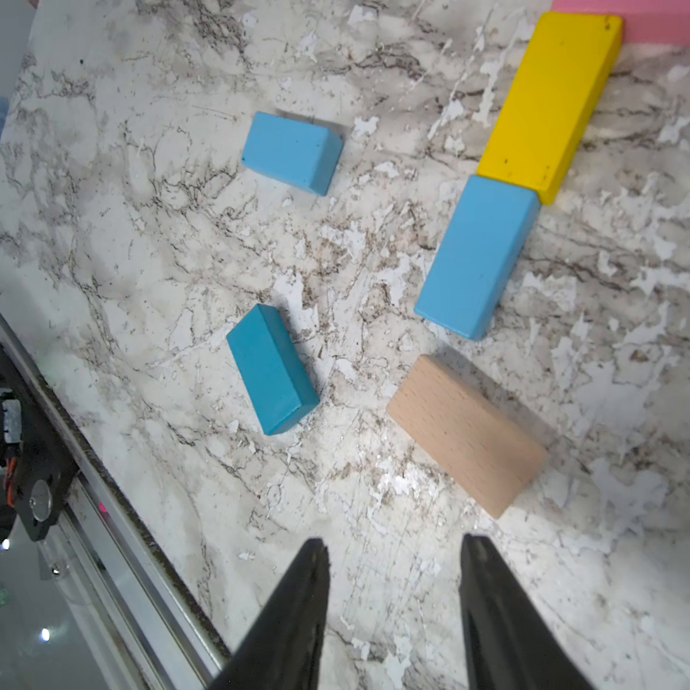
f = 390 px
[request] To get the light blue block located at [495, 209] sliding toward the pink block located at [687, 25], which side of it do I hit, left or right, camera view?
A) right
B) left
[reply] B
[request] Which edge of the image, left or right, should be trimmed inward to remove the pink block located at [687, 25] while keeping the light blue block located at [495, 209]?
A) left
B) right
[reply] B
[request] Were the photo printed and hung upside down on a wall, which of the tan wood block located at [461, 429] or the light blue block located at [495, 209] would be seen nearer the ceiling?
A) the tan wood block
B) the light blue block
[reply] A
